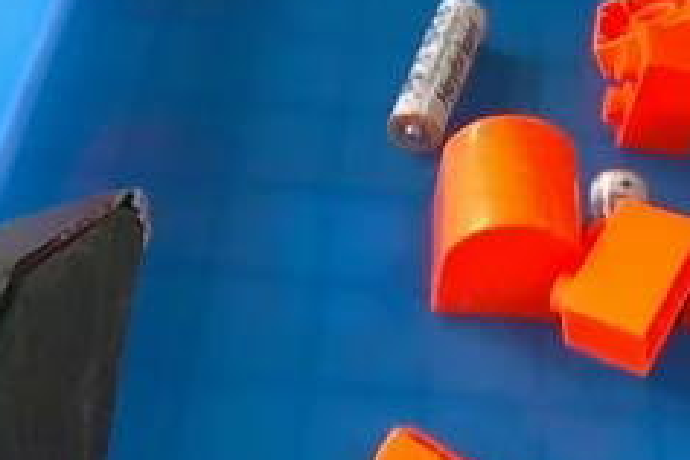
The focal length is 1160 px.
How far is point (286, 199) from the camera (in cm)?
26.2
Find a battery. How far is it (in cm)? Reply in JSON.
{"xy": [455, 33], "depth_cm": 28.4}
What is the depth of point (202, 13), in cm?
29.8
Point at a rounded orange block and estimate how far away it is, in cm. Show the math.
Location: (508, 202)
Edge pixels: (506, 117), (506, 315)
Apparent size = 315 - 117 = 198 px
Real size ≈ 4.1 cm
Distance = focal length * real size / apparent size = 1160 * 4.1 / 198 = 24.0 cm
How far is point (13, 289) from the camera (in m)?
0.073
